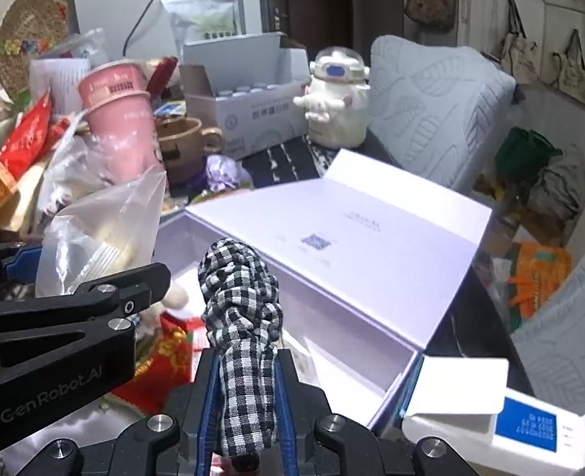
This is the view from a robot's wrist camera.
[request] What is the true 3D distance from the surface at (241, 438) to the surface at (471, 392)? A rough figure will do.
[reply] 0.10m
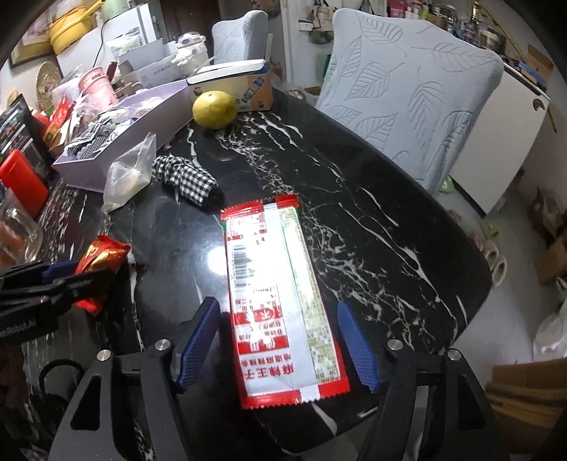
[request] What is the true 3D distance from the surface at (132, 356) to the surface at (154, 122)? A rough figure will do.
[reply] 0.27m
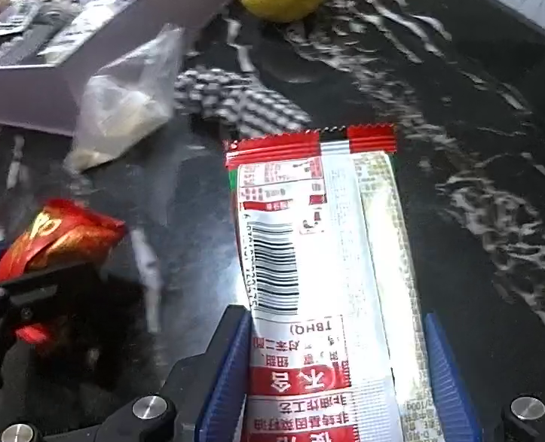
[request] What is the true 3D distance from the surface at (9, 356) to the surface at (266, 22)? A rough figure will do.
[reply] 0.27m
